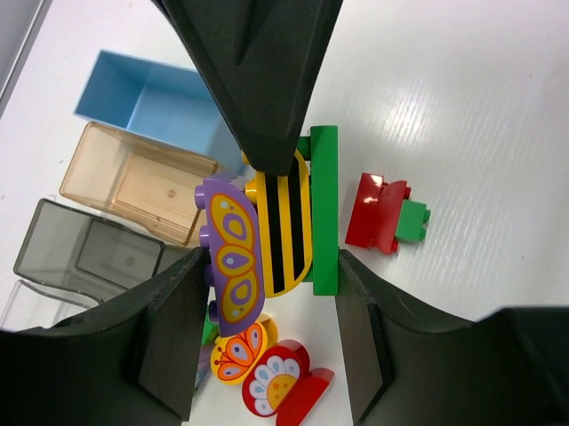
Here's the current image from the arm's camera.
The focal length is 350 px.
Tip to tip, the green lego located at (323, 135) measures about six centimetres.
Measured from the camera, the green lego located at (323, 135) is twelve centimetres away.
